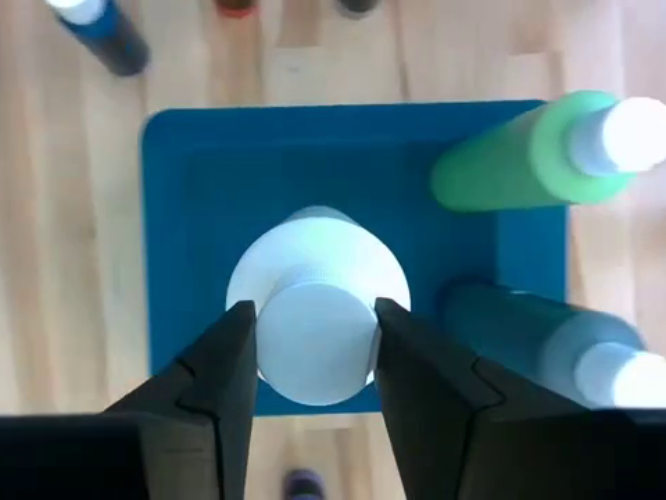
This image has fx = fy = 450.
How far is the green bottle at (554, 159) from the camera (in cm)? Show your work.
Actual size ≈ 4.5 cm
Edges: (534, 110), (573, 203)
Size in pixels = √((573 - 534)² + (203 - 110)²) = 101 px
Depth = focal length · actual size / size in pixels = 450 · 4.5 / 101 = 20.0 cm
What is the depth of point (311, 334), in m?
0.09
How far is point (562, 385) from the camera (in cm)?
19.3
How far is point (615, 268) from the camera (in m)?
0.34
